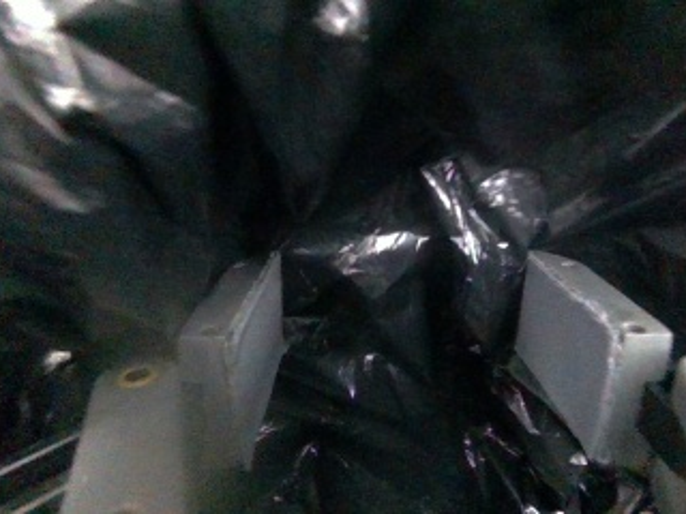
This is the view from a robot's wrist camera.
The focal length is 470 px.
Estimate how far from the lens the spot at <502, 161> is. Measure in cm.
=> 10.1 cm.
Is the distance from the camera to the spot at <547, 187> smaller than the distance from the camera to the spot at <657, 341>? Return a boolean.
=> False
How far does the spot at <496, 326> lie from the point of view of this shot (cm)?
=> 10.8 cm.
Could you tell me how far apart the spot at <446, 382> and the spot at <547, 187> really are (cm)?
=> 5.8 cm.
